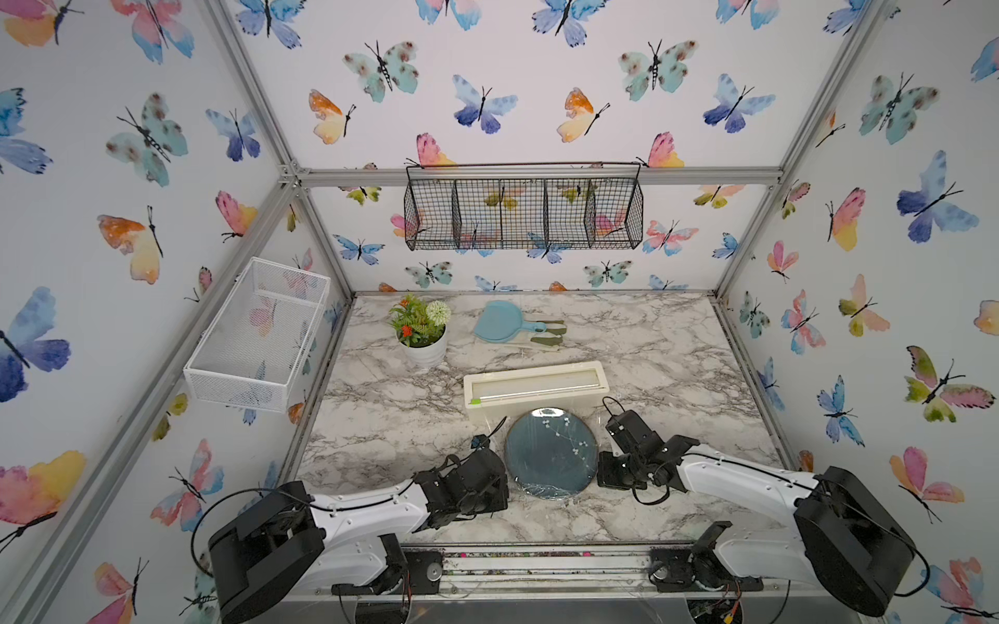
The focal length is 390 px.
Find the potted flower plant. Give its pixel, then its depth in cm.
(420, 328), 90.4 cm
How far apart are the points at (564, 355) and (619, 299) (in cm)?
28.8
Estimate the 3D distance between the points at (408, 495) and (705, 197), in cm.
98.7
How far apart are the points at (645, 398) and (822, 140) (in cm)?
69.3
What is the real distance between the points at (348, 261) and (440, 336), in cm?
42.6
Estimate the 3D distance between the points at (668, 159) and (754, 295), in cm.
47.4
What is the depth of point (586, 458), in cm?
87.6
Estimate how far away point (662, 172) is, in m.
0.96
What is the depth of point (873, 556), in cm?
43.6
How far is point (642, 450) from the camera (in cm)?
68.2
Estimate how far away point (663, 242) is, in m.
1.13
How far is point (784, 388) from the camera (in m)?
1.02
